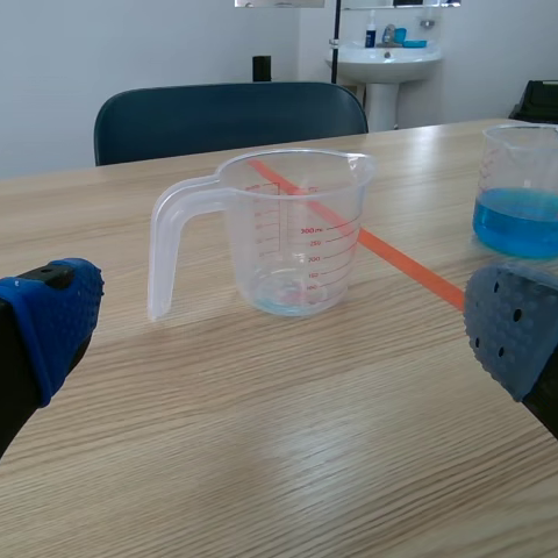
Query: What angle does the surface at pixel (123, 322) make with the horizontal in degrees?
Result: 0°
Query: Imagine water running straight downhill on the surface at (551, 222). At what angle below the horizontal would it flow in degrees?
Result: 85°
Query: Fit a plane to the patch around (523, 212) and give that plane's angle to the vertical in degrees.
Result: 9°
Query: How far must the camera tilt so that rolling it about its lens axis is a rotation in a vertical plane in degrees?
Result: 30°
